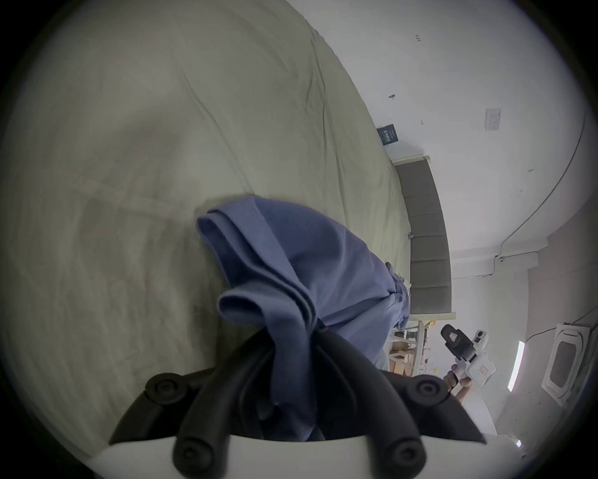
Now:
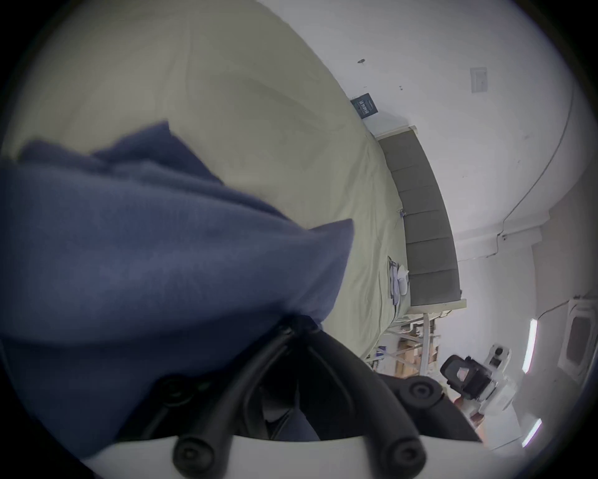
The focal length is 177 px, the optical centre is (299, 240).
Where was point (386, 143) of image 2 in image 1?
[402, 170]
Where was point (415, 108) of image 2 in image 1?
[431, 141]
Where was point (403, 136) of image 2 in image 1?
[417, 164]
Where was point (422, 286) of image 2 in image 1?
[419, 298]
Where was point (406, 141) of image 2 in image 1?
[420, 170]
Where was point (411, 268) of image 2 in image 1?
[412, 282]
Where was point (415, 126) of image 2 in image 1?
[428, 156]
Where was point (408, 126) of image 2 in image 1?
[422, 155]
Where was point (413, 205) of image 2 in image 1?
[419, 229]
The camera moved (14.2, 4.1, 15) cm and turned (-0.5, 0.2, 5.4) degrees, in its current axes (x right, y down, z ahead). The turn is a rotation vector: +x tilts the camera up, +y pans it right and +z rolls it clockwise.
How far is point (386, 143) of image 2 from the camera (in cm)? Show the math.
Match in image 1: (402, 170)
Lens distortion: too large to triangulate
Depth by eye ≈ 101.7 cm
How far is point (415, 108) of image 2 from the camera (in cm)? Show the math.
Match in image 1: (431, 141)
Lens distortion: too large to triangulate
Depth by eye ≈ 82.0 cm
